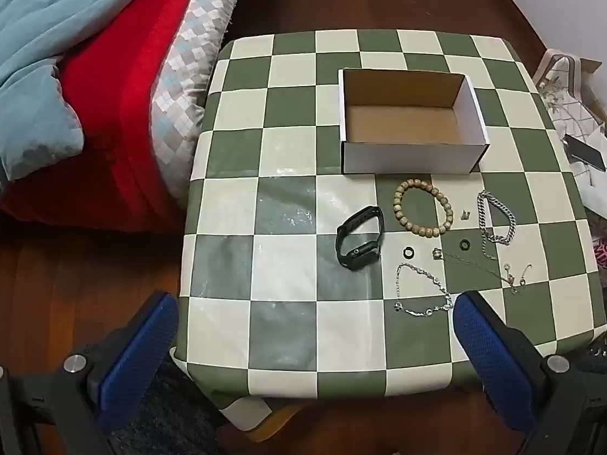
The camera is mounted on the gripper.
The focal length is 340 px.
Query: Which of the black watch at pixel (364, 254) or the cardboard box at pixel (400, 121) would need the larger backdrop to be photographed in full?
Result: the cardboard box
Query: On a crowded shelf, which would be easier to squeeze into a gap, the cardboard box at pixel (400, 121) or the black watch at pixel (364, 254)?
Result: the black watch
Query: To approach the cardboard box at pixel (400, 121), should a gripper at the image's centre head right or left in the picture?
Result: right
